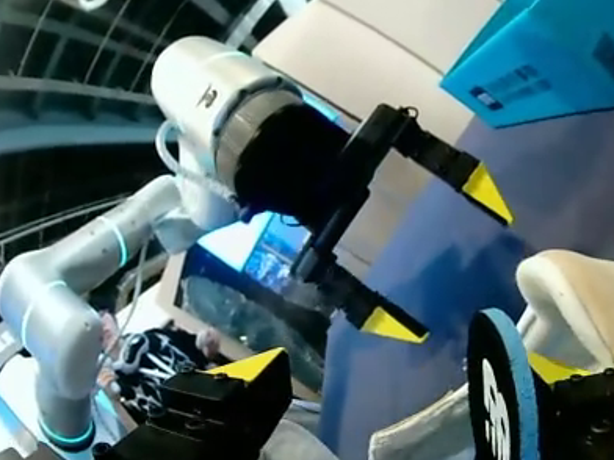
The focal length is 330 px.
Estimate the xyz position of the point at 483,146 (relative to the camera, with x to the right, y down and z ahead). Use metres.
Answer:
(0.330, -0.166, 0.552)

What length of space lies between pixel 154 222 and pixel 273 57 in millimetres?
1610

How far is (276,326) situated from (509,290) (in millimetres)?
2367

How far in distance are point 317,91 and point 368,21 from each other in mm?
674

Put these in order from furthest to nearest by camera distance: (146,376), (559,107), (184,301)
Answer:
1. (184,301)
2. (146,376)
3. (559,107)

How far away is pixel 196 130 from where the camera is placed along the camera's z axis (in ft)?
0.84

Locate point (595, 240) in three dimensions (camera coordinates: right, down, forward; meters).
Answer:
(0.215, 0.007, 0.179)

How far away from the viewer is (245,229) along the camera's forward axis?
1.92 metres

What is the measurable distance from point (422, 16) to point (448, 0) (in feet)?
0.80

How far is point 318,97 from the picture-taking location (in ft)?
5.89

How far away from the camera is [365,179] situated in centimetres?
21.5

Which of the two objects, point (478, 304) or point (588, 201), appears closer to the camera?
point (588, 201)

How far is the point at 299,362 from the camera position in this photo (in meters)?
2.48

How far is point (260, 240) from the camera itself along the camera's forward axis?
6.409 feet

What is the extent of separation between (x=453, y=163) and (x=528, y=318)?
0.10 meters

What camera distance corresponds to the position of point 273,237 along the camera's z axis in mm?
2271

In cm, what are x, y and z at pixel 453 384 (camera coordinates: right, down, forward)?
(13.0, 14.8, 26.3)

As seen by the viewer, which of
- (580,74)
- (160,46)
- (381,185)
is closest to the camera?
(580,74)

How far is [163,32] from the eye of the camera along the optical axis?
407.3 centimetres

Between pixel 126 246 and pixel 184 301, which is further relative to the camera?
pixel 184 301

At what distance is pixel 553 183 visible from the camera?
0.892 feet

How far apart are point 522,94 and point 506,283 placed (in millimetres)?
269

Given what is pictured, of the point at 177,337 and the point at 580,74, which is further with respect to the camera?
the point at 177,337
